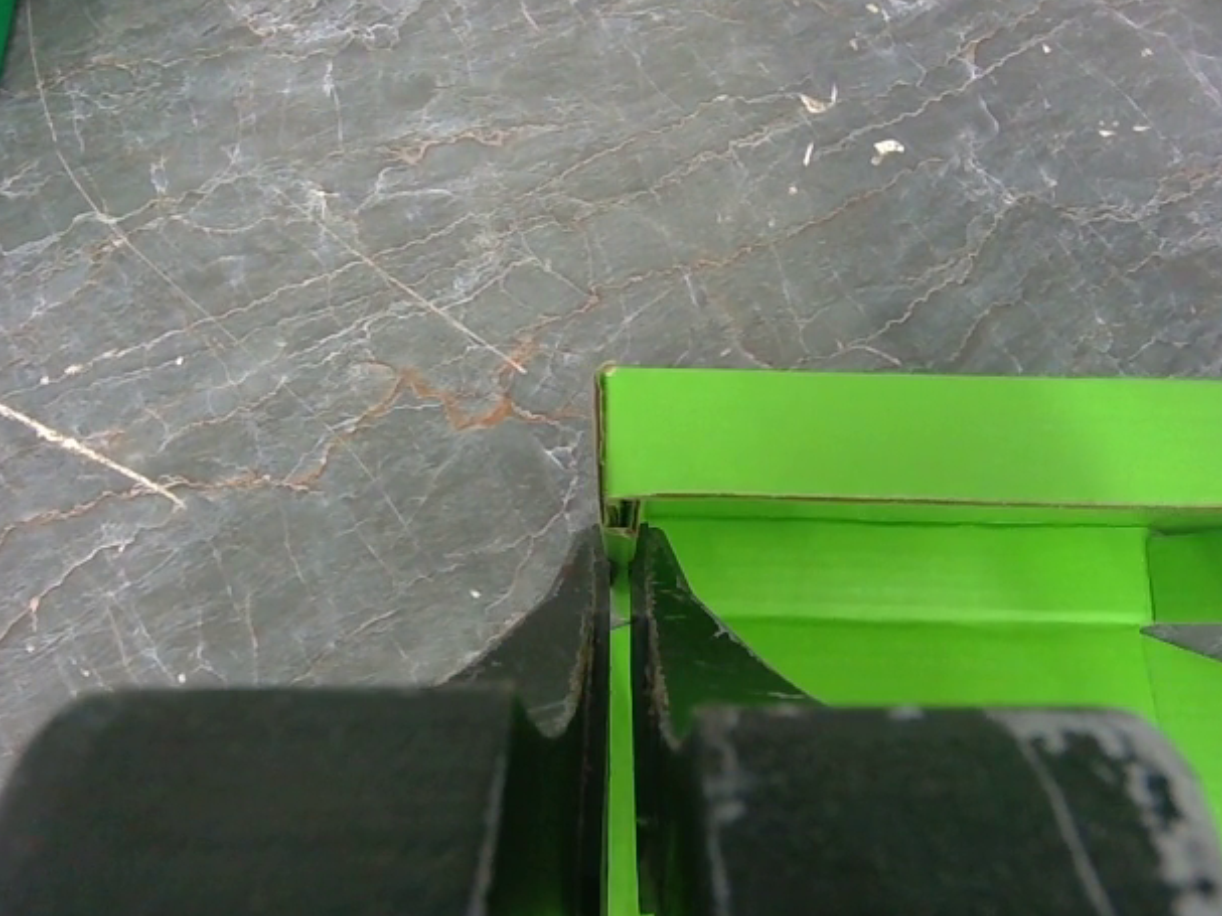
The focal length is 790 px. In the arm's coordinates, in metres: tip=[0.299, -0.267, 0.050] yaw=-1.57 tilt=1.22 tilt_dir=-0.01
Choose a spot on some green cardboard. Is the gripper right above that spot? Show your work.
Green cardboard: at (927, 540)
Going straight down, the gripper lands at: (624, 554)
Error right in the picture ≈ 0.067 m
Error up in the picture ≈ 0.008 m
Picture right, in the arm's axes = (cos(yaw), sin(yaw)) = (cos(-1.57), sin(-1.57)) = (0.001, -1.000)
Picture up, in the arm's axes = (-sin(yaw), cos(yaw)) = (1.000, 0.001)
Move = error right * picture right + error up * picture up = 0.067 * (0.001, -1.000) + 0.008 * (1.000, 0.001) = (0.008, -0.067) m
Target = tip + move = (0.299, -0.267) + (0.008, -0.067) = (0.307, -0.334) m
Length of the move = sqrt(0.008^2 + (-0.067)^2) = 0.067 m
Lined up (within 0.02 m)? 0.067 >= 0.02, so no
